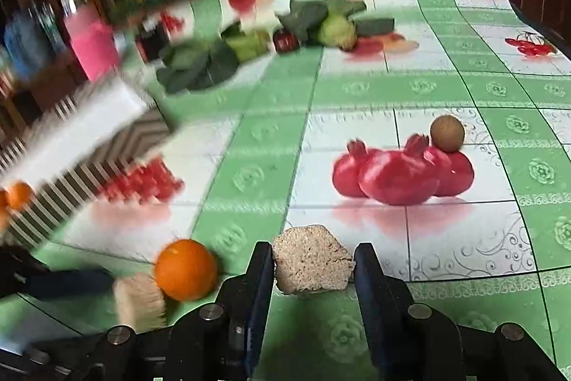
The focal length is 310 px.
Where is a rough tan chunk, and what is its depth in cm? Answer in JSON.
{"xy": [310, 260], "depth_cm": 11.7}
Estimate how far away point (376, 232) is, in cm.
16.0
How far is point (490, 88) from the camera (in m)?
0.233
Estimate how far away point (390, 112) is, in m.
0.231
